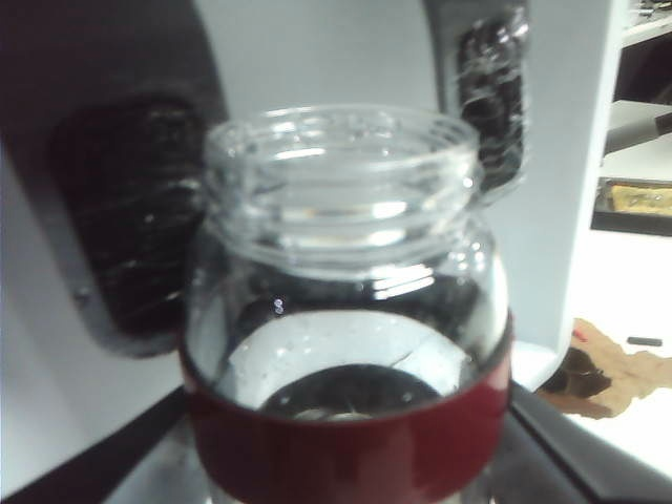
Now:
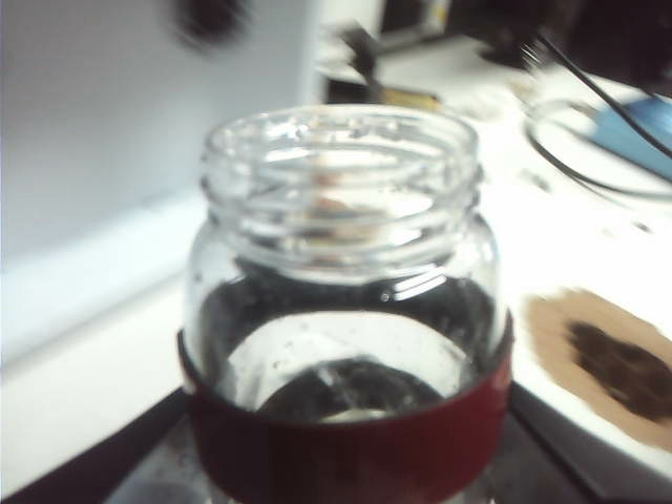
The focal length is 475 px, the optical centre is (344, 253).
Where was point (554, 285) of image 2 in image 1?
out of view
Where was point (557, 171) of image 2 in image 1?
out of view
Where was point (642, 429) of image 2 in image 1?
out of view
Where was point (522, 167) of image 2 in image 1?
out of view
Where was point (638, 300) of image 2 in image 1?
out of view
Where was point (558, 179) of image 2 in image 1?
out of view
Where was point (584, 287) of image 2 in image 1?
out of view
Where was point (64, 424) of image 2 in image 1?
out of view
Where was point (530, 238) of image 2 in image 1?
out of view
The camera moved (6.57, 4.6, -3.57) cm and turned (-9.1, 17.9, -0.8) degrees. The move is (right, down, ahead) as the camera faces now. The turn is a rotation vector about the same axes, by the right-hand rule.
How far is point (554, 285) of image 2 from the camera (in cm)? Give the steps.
Same point in image 1: out of view, so can't triangulate
Estimated depth ≈ 32.2 cm
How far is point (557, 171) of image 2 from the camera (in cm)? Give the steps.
Same point in image 1: out of view, so can't triangulate
Estimated depth ≈ 43.8 cm
